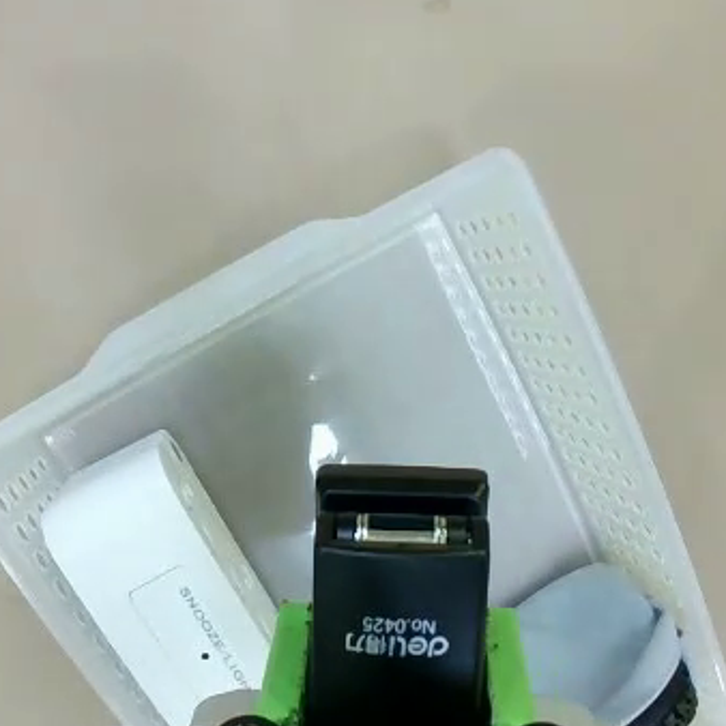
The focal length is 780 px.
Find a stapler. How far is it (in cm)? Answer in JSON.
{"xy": [398, 574], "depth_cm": 11.2}
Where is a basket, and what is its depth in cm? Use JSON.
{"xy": [525, 301], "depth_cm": 28.3}
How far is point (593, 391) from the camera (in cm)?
27.0
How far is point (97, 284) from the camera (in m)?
0.297
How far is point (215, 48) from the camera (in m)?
0.288
